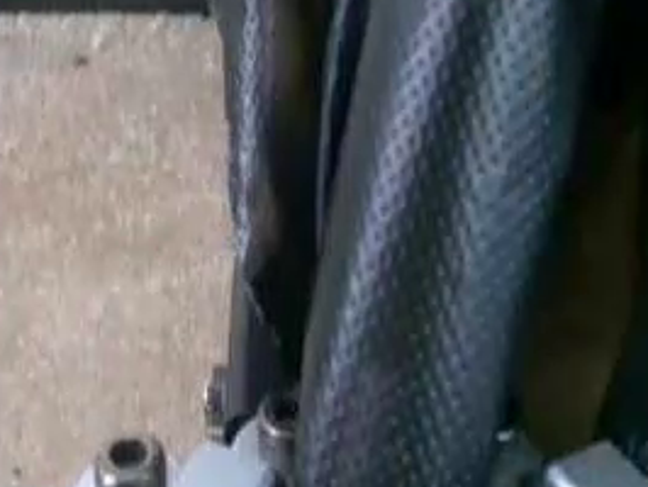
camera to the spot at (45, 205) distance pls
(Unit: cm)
51.5 cm
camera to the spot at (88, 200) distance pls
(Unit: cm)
52.1 cm
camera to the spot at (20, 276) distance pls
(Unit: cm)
49.8 cm
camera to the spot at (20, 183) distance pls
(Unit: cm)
51.6 cm
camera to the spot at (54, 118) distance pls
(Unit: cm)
53.3 cm
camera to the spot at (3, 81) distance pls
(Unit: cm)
53.3 cm
